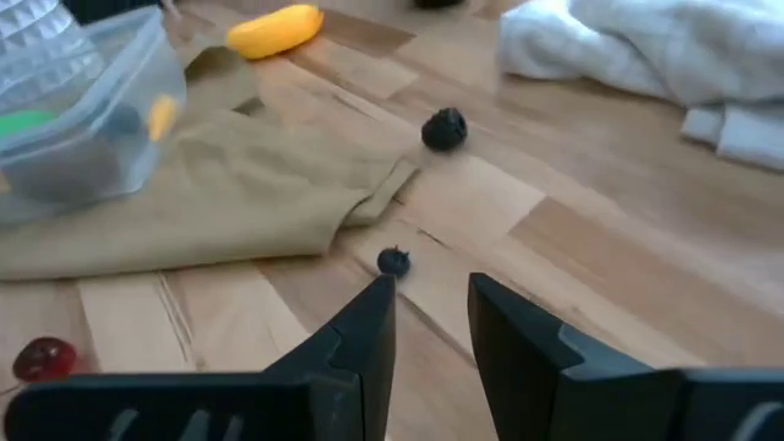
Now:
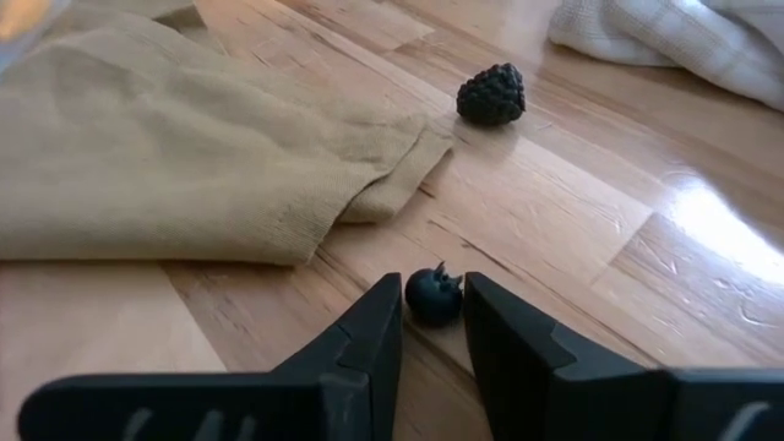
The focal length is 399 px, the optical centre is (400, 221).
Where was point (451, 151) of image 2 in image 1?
[418, 171]
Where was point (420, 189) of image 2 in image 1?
[395, 200]
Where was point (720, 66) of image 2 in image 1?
[617, 76]
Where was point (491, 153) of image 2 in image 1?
[445, 169]
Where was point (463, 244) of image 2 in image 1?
[418, 231]
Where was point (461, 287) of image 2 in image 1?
[408, 258]
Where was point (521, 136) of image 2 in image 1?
[467, 153]
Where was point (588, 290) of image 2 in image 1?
[489, 251]
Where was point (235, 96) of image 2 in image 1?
[285, 154]
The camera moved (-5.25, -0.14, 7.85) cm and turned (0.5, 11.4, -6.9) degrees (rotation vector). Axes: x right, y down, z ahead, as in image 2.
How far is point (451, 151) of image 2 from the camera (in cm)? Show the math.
In image 1: (418, 171)
Lens distortion: small
With the camera's turn undone = (418, 171) rotated by (-0.5, -11.4, 6.9) degrees = (344, 172)
Shift in x = 344 - 451 = -107 px
Pixels from centre = 344 - 400 = -56 px
Depth = (focal length · move right - pixels from centre · move ahead) / shift = (399 · (-5.25) - (-56) · 7.85) / (-107) = (-2094.75 - (-439.6)) / (-107) = -1655.15 / (-107) = 15.5 cm
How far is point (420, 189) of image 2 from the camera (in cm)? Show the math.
In image 1: (395, 200)
Lens distortion: small
With the camera's turn undone = (395, 200) rotated by (-0.5, -11.4, 6.9) degrees = (317, 198)
Shift in x = 317 - 420 = -103 px
Pixels from centre = 317 - 400 = -83 px
Depth = (focal length · move right - pixels from centre · move ahead) / shift = (399 · (-5.25) - (-83) · 7.85) / (-103) = (-2094.75 - (-651.55)) / (-103) = -1443.2 / (-103) = 14.0 cm
